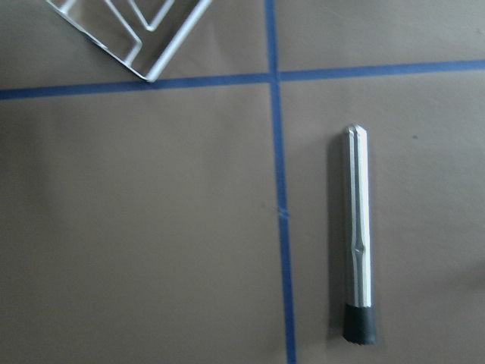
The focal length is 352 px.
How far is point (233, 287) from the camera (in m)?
0.363
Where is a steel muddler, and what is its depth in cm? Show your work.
Pixel: (357, 243)
Edges: (359, 125), (359, 344)
Span in pixels = 344 - 125 = 219 px
Actual span: about 21.5 cm
Distance from the camera = focal length * actual span / span in pixels = 352 * 21.5 / 219 = 34.6 cm
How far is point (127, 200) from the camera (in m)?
0.364
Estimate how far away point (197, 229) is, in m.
0.362
